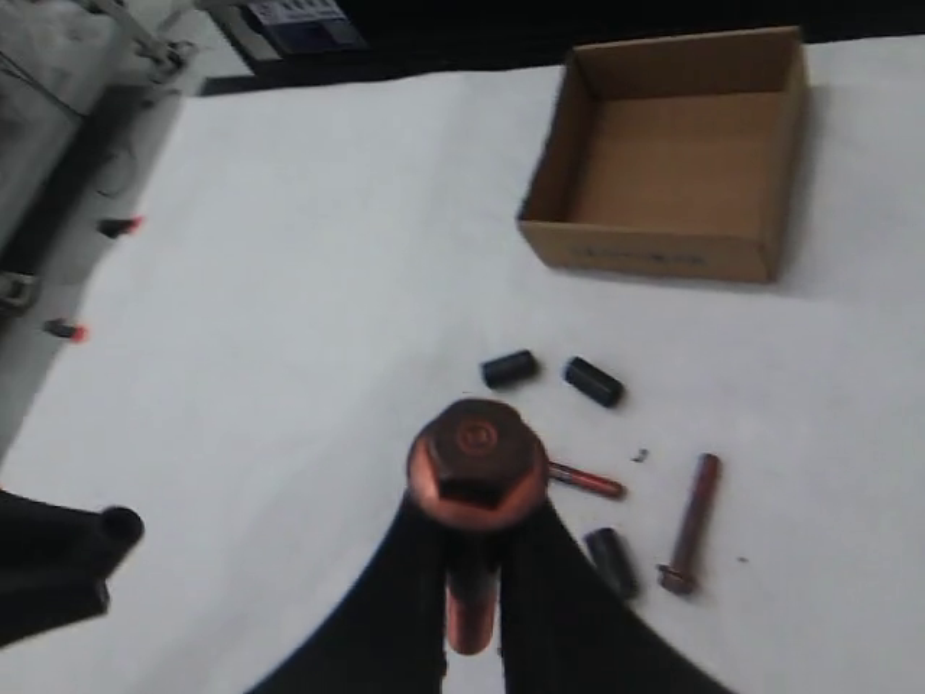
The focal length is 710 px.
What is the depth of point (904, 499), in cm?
34.1
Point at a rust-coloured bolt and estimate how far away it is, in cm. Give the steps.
Position in the image: (675, 579)
Edges: (673, 593), (702, 456)
Span in pixels = √((702 - 673)² + (593 - 456)²) = 140 px
Real span ≈ 7.1 cm
Distance from the camera = focal length · real span / span in pixels = 710 · 7.1 / 140 = 36.0 cm
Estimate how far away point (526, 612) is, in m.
0.081
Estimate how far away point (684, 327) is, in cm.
42.1
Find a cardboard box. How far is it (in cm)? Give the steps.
Position in the image: (662, 174)
Edges: (548, 136), (796, 157)
Span in pixels = √((796 - 548)² + (157 - 136)²) = 249 px
Real span ≈ 15.1 cm
Distance from the camera = focal length · real span / span in pixels = 710 · 15.1 / 249 = 43.1 cm
